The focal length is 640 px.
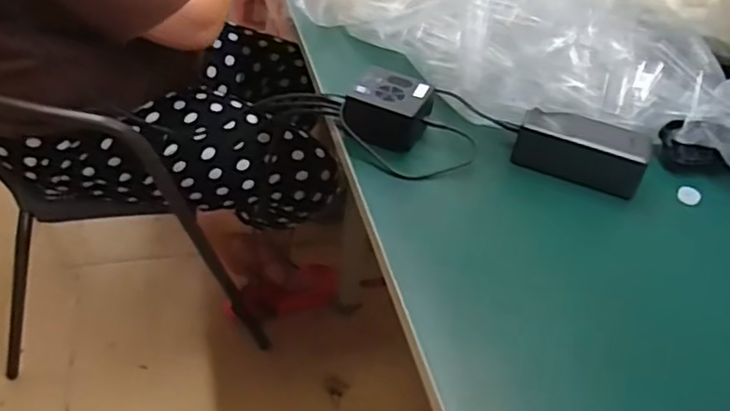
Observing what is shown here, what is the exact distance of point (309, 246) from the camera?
158.6 centimetres

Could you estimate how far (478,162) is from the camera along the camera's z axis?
0.681 m

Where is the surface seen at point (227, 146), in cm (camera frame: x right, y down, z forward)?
(-22.0, -9.5, 101.9)

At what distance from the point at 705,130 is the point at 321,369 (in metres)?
0.884

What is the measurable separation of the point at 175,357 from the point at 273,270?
0.275m

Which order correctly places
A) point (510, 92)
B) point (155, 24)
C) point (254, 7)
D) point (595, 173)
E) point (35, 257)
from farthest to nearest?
point (254, 7) → point (35, 257) → point (155, 24) → point (510, 92) → point (595, 173)

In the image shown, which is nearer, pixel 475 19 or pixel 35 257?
pixel 475 19

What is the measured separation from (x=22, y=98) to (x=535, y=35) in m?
0.728

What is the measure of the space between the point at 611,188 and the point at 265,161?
566mm

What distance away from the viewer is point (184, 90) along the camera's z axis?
107.2cm

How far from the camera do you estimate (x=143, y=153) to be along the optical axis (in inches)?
38.47

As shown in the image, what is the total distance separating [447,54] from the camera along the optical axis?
763 mm

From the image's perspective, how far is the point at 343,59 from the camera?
867 millimetres

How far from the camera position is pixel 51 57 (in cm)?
89.3

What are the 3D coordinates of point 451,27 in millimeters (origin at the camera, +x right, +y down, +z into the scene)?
(109, -224, 801)

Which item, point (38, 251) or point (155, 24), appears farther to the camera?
point (38, 251)

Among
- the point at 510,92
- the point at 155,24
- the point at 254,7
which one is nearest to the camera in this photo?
the point at 510,92

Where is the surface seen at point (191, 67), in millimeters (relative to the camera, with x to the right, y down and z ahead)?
(-295, -234, 1083)

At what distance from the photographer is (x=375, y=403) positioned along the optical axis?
1.240 metres

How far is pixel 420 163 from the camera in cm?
66.6

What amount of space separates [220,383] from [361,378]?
304 mm

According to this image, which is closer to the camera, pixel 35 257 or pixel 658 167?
pixel 658 167

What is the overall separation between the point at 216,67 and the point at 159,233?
0.522 m
